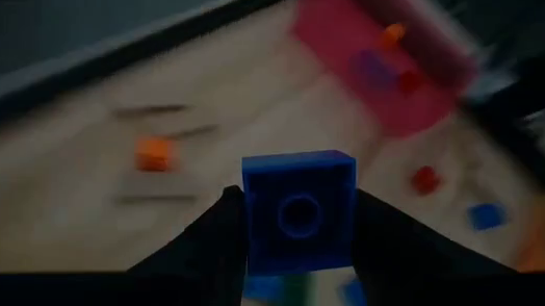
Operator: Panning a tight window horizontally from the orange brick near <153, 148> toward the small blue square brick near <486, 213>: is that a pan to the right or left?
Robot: right
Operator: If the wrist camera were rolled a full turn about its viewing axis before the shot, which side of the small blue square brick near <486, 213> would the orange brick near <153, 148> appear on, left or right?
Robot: left
